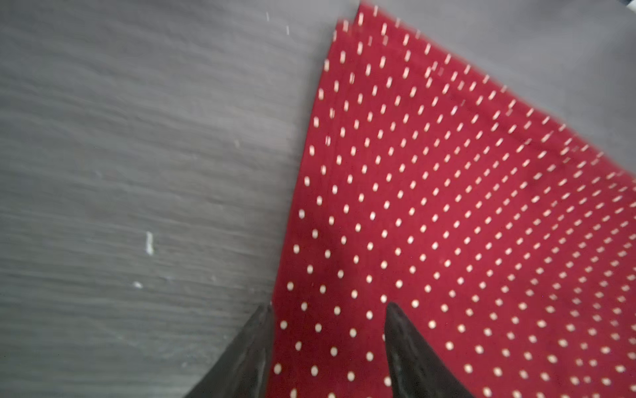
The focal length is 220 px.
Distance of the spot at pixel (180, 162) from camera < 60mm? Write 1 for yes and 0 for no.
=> 0
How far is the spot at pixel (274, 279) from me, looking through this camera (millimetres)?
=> 119mm
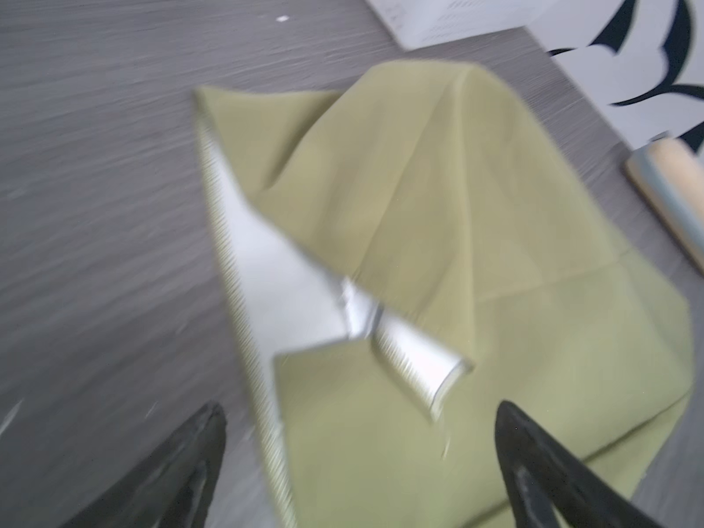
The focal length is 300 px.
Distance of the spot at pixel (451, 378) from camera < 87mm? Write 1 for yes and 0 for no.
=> 0
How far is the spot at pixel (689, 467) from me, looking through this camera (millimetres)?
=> 255mm
